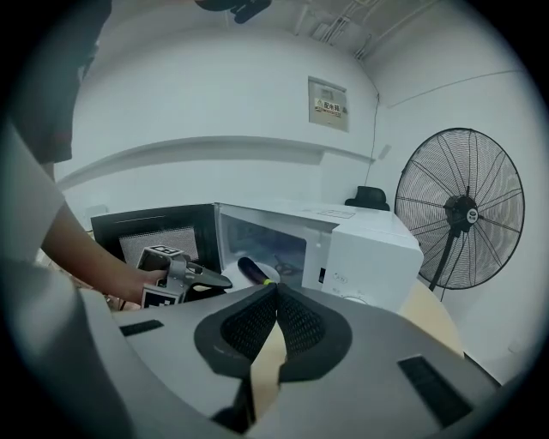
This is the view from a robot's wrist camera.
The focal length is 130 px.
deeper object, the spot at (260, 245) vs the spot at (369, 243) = The spot at (260, 245).
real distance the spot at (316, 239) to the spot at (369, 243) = 2.8 inches.
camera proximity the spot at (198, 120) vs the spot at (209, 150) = The spot at (198, 120).
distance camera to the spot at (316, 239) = 6.2 inches.
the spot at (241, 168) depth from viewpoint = 43.5 inches.
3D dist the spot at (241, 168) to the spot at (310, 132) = 27.5 inches.
